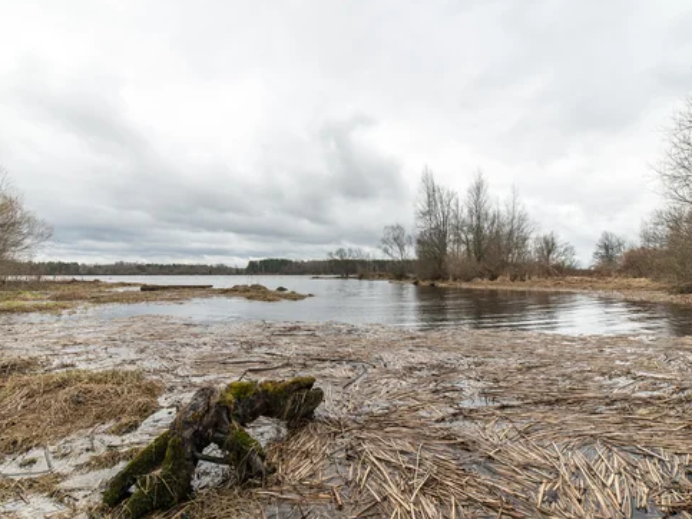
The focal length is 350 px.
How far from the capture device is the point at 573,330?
11.4 meters

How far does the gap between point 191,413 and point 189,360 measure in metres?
5.36

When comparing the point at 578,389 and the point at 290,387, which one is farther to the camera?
the point at 578,389

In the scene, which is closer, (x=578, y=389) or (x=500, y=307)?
(x=578, y=389)

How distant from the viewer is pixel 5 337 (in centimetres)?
1046

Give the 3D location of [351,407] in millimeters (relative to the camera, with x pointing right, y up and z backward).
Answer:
(89, -2054, -4794)

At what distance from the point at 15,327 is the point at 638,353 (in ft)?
61.6

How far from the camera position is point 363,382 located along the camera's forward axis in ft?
19.9

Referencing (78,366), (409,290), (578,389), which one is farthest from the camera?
(409,290)

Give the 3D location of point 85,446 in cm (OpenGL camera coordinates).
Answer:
(-271, -196, -372)

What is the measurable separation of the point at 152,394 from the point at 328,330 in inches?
305

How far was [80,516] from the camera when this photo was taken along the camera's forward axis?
260 cm

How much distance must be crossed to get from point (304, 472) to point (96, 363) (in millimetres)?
6448

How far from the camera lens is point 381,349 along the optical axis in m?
8.89

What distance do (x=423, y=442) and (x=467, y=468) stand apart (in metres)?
0.59

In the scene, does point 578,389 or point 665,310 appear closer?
point 578,389

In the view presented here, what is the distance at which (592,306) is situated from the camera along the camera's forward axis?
64.3 ft

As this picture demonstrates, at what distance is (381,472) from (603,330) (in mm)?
11549

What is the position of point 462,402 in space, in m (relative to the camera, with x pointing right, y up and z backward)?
(1.65, -2.03, -4.87)

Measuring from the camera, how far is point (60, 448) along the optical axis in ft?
12.1

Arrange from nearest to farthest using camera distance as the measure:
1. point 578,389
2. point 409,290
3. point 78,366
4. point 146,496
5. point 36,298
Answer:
point 146,496 < point 578,389 < point 78,366 < point 36,298 < point 409,290

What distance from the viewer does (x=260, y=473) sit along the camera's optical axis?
9.87ft

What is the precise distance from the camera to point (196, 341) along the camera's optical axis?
10291 mm
